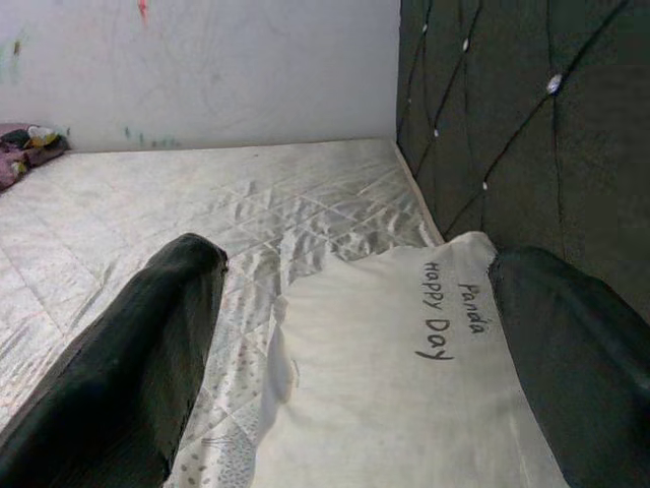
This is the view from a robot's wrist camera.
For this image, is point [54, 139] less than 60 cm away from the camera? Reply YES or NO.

NO

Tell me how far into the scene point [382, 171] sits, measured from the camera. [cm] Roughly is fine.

108 cm

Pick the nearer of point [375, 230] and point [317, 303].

point [317, 303]

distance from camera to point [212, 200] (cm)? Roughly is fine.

100 cm

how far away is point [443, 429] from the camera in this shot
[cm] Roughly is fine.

32 cm

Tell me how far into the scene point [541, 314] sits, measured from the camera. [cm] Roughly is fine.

8 cm

